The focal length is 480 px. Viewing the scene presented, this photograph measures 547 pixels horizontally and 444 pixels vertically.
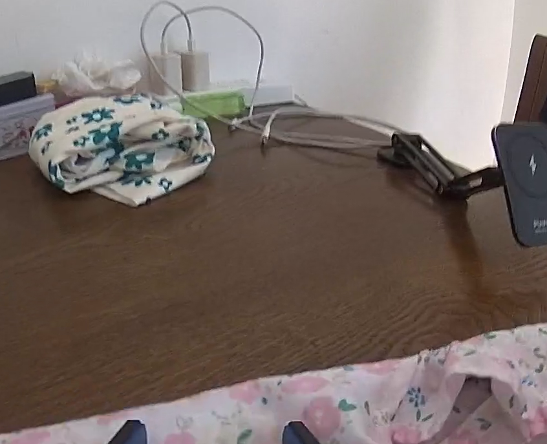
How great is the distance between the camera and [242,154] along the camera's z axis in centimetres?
49.7

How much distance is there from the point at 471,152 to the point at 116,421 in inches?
46.51

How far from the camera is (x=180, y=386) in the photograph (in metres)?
0.207

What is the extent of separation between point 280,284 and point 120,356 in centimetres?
10.6

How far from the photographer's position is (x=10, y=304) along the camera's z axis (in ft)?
0.841

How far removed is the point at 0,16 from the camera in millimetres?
505

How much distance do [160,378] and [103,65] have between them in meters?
0.457

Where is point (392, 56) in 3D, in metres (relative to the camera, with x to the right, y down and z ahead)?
(0.236, -0.333, 0.896)

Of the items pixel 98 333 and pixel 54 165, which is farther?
pixel 54 165

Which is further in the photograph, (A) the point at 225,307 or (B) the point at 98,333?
(A) the point at 225,307

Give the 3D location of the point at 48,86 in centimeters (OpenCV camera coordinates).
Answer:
(-27.5, -18.3, 54.7)

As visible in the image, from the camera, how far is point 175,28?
64.6 cm

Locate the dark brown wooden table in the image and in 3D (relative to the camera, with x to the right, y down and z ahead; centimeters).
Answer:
(152,265), at (-7.7, 2.7, 29.9)

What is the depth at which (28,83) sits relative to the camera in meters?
0.513

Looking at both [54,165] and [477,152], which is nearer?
[54,165]

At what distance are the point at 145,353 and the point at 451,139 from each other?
1.038 m

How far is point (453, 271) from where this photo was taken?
31.0 cm

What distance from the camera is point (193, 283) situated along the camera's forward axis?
283mm
